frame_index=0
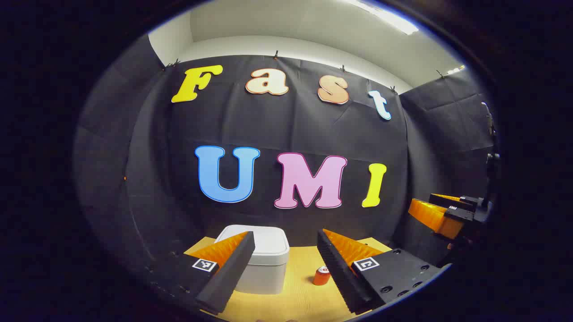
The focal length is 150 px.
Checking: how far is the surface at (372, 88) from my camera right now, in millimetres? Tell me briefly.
Roughly 724 mm.

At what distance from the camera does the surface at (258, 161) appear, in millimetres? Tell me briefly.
Looks like 668 mm.

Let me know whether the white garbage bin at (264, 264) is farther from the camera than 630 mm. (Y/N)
N

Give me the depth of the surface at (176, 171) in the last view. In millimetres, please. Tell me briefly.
617 mm, roughly.

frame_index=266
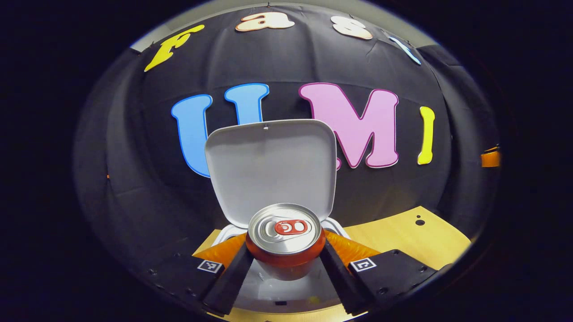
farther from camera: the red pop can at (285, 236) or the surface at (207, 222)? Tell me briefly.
The surface at (207, 222) is farther.

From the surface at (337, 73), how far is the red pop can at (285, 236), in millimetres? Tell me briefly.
About 469 mm apart.

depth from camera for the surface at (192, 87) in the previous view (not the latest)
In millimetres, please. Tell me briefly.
Maybe 600 mm.

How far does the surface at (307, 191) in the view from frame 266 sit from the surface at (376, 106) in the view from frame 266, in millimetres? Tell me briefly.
The distance is about 385 mm.

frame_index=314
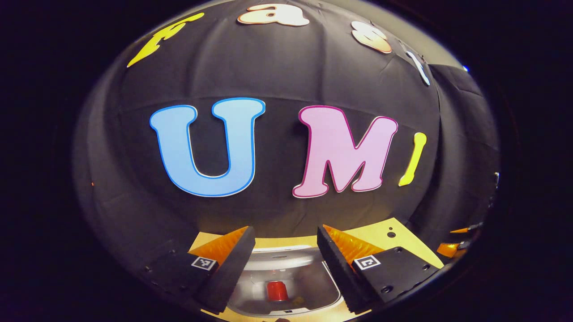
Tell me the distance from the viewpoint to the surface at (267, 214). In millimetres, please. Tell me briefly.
About 468 mm.

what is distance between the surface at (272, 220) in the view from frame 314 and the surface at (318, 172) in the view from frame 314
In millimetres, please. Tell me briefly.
It comes to 265 mm.

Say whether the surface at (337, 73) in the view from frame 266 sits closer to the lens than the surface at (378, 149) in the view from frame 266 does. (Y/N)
Y

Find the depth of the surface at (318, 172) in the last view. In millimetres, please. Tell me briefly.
407 mm.

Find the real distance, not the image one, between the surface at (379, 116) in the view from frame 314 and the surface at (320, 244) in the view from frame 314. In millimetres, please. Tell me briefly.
My estimate is 433 mm.

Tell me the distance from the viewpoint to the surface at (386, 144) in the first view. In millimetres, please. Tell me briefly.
Its depth is about 722 mm.

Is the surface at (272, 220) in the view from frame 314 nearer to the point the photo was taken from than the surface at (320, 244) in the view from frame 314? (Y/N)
N

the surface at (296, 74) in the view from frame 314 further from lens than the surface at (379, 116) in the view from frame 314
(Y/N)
N

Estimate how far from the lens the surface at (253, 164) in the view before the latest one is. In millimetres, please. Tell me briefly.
About 201 mm.

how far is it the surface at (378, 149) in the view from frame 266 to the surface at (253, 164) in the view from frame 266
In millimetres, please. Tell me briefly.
406 mm or so.

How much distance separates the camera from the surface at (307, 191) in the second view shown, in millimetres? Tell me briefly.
Roughly 220 mm.

